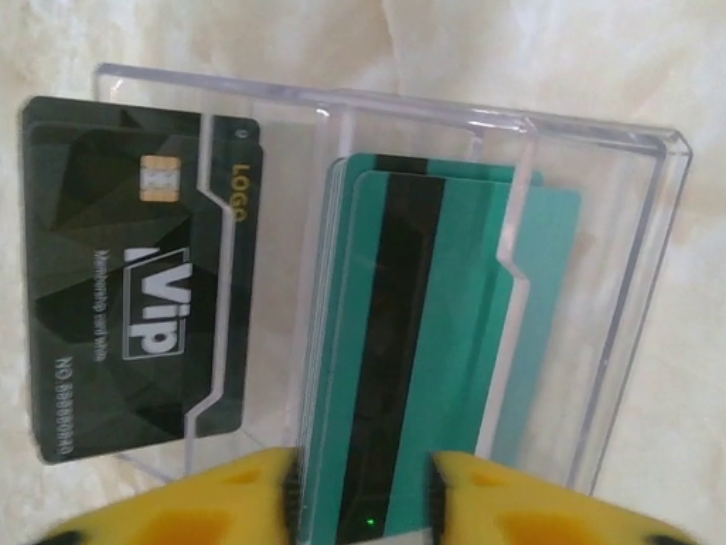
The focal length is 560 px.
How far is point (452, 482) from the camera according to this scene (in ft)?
0.258

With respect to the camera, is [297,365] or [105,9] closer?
[297,365]

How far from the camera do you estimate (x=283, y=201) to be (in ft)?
0.575

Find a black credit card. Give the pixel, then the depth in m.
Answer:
[132, 285], 0.138 m

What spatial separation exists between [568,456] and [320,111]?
118 mm

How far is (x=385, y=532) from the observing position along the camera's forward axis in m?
0.125

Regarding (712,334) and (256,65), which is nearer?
(712,334)

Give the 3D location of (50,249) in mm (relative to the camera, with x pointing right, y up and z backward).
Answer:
(-72, 5, -126)

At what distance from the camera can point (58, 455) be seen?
0.461 ft

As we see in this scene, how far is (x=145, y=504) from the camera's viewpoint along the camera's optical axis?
0.071 meters

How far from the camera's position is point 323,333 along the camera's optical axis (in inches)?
4.20

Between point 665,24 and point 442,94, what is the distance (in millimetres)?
53

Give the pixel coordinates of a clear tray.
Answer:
[626,285]

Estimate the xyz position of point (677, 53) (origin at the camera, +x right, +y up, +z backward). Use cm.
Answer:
(6.5, 4.5, -11.4)

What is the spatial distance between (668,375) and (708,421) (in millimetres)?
12

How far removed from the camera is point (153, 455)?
25.9cm

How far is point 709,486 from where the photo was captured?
122 mm

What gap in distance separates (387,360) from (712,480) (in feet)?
0.258

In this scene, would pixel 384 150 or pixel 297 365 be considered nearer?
pixel 384 150
